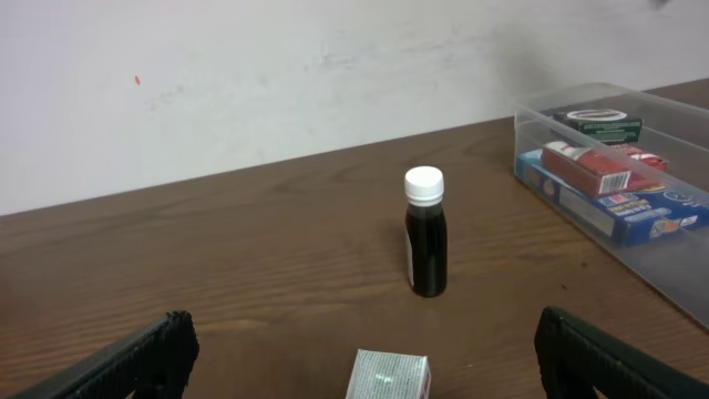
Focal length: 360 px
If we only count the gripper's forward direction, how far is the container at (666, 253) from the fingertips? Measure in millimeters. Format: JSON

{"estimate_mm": 157}

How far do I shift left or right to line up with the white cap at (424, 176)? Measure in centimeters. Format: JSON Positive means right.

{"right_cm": 5.2}

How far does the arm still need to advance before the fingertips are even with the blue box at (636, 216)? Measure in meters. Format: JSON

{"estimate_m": 0.188}

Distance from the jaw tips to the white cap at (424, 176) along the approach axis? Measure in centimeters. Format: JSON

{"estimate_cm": 18.7}

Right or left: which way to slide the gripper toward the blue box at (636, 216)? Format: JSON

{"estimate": "right"}

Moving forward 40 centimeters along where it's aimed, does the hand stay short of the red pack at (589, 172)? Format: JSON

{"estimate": false}

